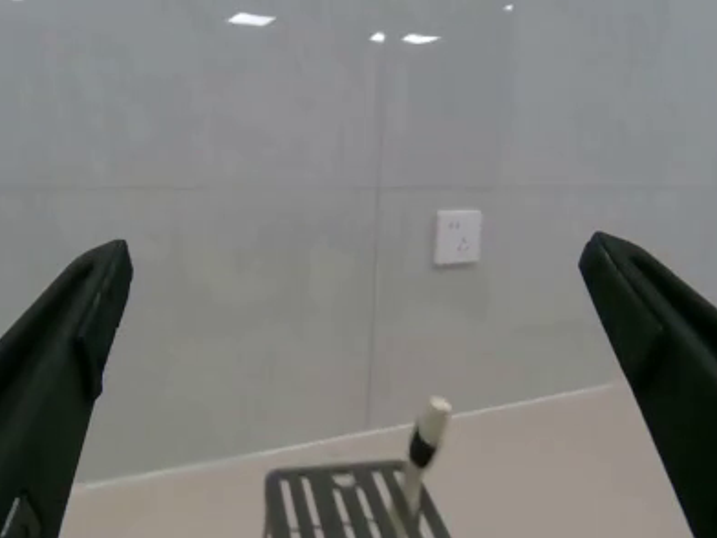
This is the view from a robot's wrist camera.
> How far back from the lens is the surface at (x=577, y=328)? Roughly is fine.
42 inches
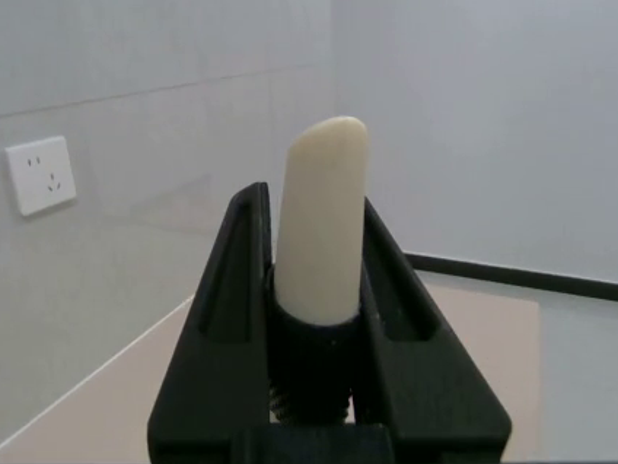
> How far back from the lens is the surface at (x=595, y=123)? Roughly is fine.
52 inches
